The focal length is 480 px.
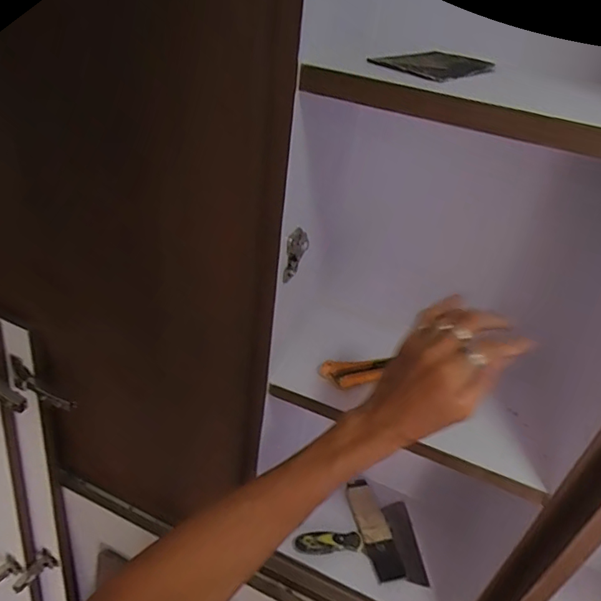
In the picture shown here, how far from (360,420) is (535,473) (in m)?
0.240

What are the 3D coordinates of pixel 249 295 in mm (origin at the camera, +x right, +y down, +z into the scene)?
(-54, -5, 501)

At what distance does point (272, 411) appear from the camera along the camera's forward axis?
62.1 cm

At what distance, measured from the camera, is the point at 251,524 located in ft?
1.233

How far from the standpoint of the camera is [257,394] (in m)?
0.586

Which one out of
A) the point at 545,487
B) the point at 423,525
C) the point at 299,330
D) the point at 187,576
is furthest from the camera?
the point at 423,525

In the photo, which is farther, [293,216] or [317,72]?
[293,216]

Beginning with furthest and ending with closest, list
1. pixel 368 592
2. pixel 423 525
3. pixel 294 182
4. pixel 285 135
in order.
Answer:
1. pixel 423 525
2. pixel 368 592
3. pixel 294 182
4. pixel 285 135

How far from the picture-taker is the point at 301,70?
14.95 inches

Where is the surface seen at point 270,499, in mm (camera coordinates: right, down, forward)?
(-24, 160, 386)

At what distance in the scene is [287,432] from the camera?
25.72 inches

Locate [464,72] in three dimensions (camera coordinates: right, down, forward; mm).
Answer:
(141, -197, 412)

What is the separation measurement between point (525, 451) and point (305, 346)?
29.7 cm

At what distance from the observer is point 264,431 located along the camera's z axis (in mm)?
626

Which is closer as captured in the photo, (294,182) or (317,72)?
(317,72)

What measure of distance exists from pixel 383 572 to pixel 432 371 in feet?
1.689

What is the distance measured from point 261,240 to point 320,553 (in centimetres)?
55.9

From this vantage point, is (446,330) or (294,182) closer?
(446,330)

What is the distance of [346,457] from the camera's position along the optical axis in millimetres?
401

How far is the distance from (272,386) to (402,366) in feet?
0.685

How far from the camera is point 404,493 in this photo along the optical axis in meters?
0.883

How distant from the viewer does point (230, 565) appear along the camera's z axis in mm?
363

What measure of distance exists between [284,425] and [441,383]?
0.308 m
